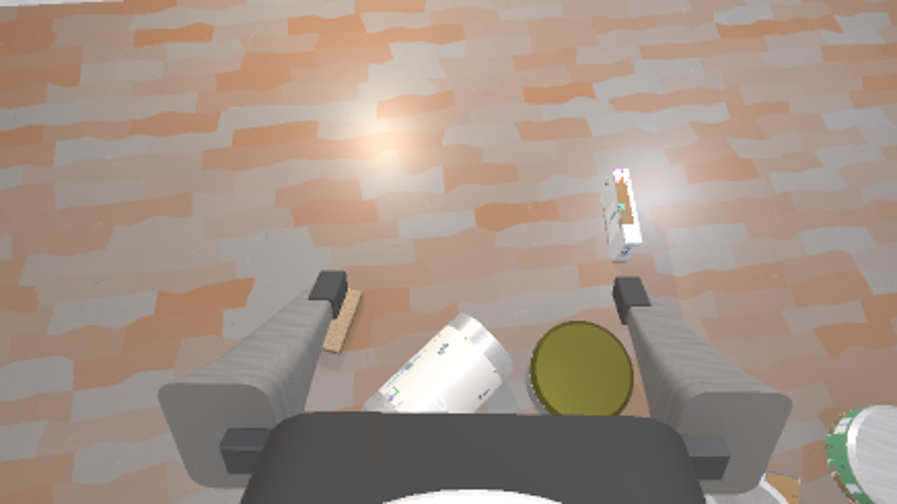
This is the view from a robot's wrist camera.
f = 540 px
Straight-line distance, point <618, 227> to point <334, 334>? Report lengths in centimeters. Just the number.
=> 26.5
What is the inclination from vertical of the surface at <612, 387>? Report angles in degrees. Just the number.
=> 90
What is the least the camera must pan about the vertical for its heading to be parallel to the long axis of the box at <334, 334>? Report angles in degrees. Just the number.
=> 14
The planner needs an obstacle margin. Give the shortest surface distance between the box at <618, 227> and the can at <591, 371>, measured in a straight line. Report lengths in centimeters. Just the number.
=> 7.4
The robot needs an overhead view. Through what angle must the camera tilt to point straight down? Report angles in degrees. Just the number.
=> 23
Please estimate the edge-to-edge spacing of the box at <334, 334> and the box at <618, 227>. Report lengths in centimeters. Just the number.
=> 23.1
